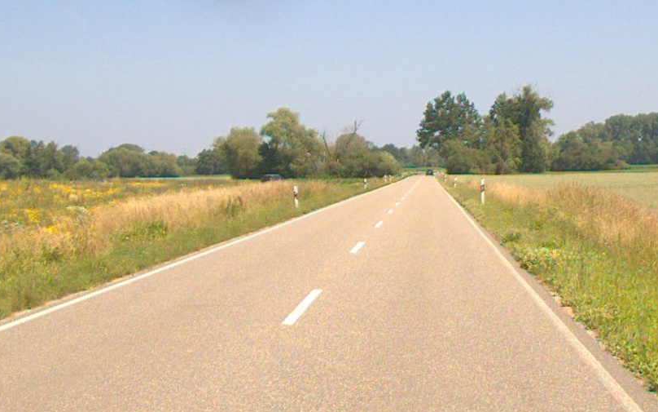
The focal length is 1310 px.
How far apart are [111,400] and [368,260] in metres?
14.2

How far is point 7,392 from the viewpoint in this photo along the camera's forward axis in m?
9.63

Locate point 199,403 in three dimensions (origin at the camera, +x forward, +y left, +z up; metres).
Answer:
(8.97, 0.86, -1.25)

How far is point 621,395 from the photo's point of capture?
8986mm

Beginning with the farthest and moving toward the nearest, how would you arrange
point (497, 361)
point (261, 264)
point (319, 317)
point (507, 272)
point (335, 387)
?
point (261, 264) > point (507, 272) > point (319, 317) > point (497, 361) > point (335, 387)

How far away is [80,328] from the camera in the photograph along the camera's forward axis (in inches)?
534

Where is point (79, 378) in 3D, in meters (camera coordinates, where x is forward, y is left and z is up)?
(10.11, 1.85, -1.23)

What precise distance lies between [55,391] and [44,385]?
0.31 m

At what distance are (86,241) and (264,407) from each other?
1708 cm

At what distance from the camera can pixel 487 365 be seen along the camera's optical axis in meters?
10.6

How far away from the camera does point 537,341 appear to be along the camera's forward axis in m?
12.0

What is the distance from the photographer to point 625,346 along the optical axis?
37.2 ft

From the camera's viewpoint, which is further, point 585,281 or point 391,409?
point 585,281

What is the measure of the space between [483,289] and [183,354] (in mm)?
6772

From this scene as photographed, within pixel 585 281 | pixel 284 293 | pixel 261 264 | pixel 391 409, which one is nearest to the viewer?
pixel 391 409

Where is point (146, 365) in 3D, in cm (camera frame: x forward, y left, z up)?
(1074, 144, -121)

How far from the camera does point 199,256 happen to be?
2504 cm

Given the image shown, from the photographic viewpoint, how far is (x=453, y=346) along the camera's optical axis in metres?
11.7

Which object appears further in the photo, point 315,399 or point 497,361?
point 497,361

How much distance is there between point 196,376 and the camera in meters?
10.2

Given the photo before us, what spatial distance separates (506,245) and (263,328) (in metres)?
14.7

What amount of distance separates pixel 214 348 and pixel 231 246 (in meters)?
15.9

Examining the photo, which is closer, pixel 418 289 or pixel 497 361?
pixel 497 361
